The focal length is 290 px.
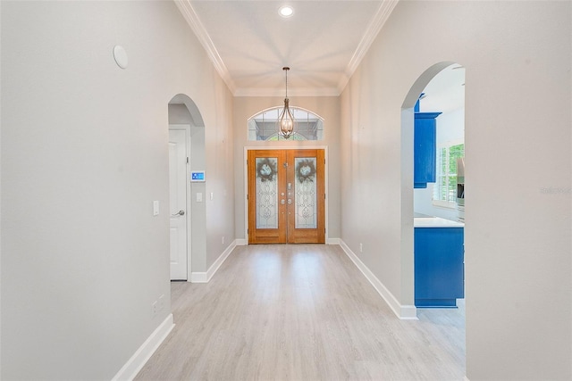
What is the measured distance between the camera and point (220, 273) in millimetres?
4293

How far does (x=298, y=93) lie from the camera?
601 centimetres

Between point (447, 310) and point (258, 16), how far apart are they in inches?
151

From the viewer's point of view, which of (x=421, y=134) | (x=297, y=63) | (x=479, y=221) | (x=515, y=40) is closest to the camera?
(x=515, y=40)

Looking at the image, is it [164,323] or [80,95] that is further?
[164,323]

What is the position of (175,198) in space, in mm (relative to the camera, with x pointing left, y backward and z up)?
(1525, -3963, -111)

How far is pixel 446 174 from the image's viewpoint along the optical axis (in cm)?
708

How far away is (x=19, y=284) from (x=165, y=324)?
1619 millimetres

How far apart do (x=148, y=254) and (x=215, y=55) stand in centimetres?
309

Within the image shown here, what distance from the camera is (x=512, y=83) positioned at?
1.43m

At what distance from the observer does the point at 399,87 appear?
2826mm

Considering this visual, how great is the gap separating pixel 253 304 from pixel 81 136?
2.40 metres

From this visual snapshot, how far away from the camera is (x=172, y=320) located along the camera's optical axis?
273 cm

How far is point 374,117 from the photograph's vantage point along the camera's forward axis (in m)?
3.62

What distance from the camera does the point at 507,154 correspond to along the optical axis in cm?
148

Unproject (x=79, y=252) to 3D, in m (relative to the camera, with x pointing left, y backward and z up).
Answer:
(1.09, -1.52, -0.33)

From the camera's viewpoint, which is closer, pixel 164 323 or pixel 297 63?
pixel 164 323

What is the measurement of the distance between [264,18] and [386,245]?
9.68 ft

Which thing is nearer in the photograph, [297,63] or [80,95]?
[80,95]

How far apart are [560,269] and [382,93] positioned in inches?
100

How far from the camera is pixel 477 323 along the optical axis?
1722 millimetres

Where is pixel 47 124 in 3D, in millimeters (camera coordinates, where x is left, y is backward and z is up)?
(1087, -1310, 302)

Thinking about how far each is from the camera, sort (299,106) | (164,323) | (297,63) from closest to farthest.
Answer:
1. (164,323)
2. (297,63)
3. (299,106)
